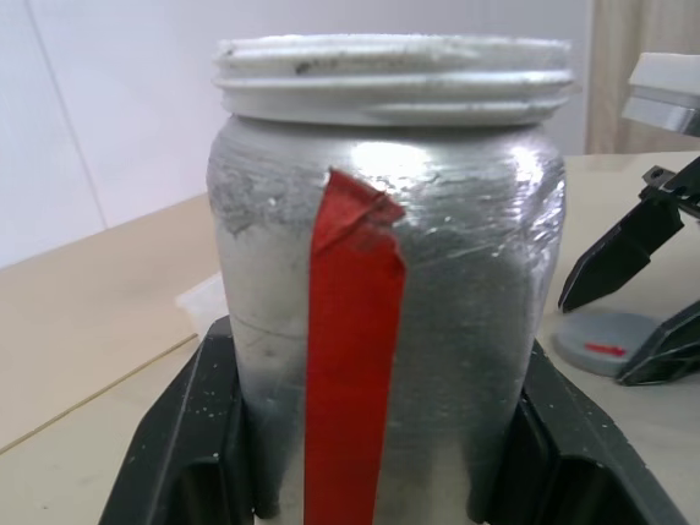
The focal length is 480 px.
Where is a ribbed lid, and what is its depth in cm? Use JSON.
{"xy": [443, 91], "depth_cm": 5.2}
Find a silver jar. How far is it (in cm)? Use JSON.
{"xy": [432, 119], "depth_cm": 5.3}
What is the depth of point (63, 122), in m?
0.581
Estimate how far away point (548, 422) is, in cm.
6.2
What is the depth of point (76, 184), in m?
0.602
